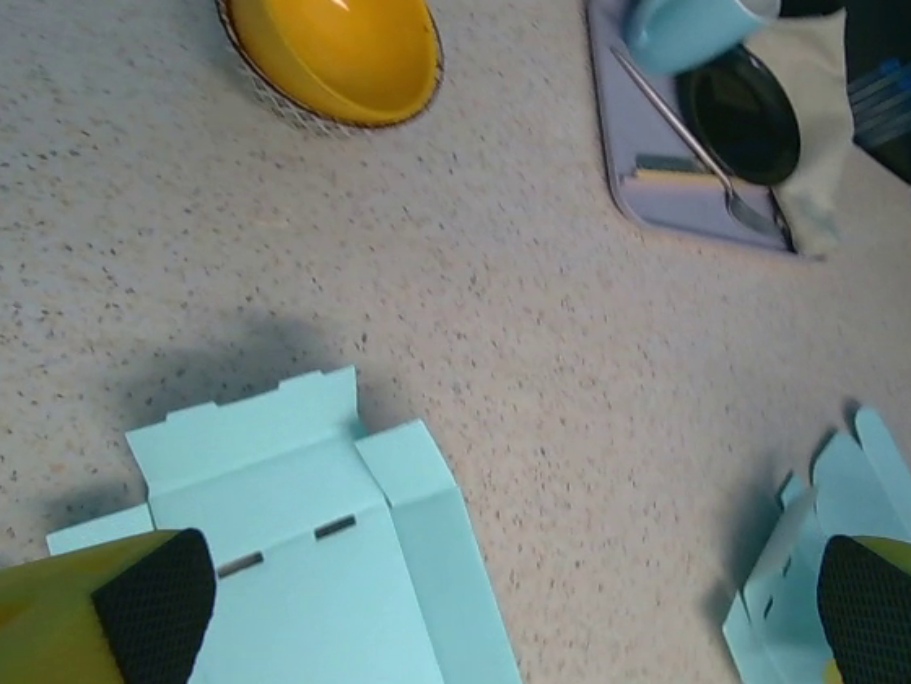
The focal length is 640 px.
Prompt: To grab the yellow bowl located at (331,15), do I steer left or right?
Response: Left

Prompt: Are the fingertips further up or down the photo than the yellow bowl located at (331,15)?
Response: Down

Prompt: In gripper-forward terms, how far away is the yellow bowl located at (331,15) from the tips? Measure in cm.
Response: 31.3 cm

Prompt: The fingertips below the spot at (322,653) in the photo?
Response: No

